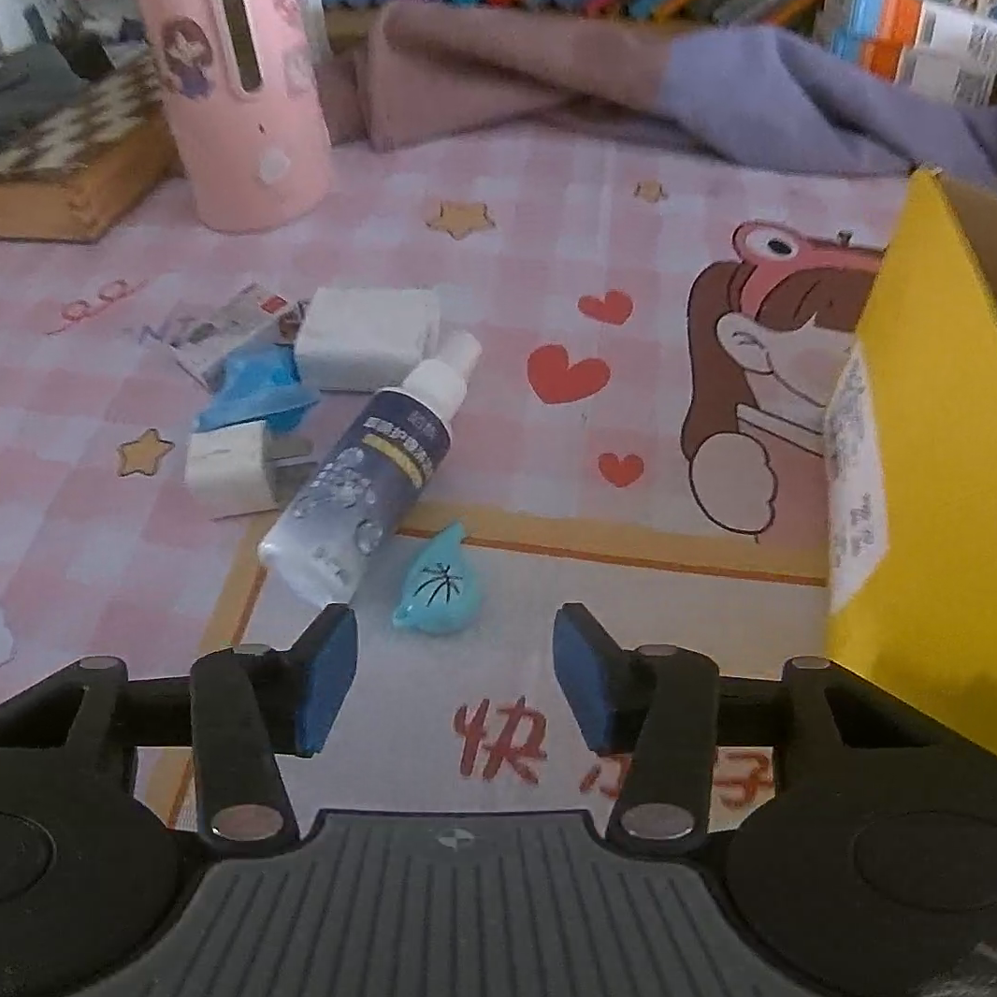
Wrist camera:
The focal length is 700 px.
Edge to edge, the white bottle spans 3.2 cm.
